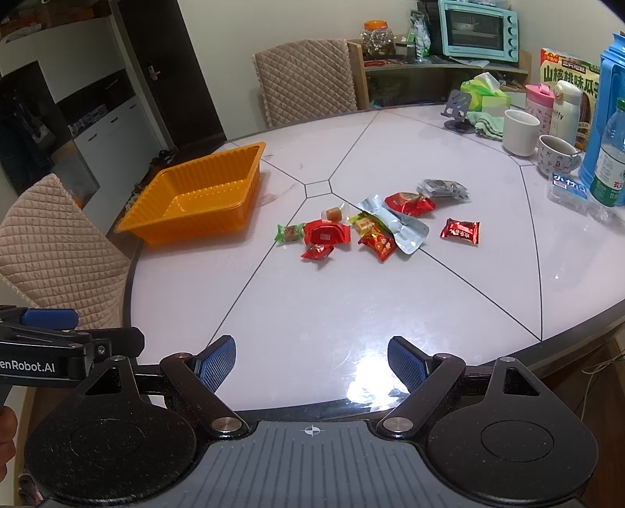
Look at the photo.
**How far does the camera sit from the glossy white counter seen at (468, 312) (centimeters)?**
Close to 30.0 cm.

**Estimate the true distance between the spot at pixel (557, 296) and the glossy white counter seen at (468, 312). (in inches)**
Roughly 5.5 in.

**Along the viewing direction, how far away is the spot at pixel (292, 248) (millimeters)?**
425 mm from the camera.

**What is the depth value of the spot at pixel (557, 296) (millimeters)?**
277 mm or so.

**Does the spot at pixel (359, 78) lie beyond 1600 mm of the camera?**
no

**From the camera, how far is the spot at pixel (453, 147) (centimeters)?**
About 53.8 cm.

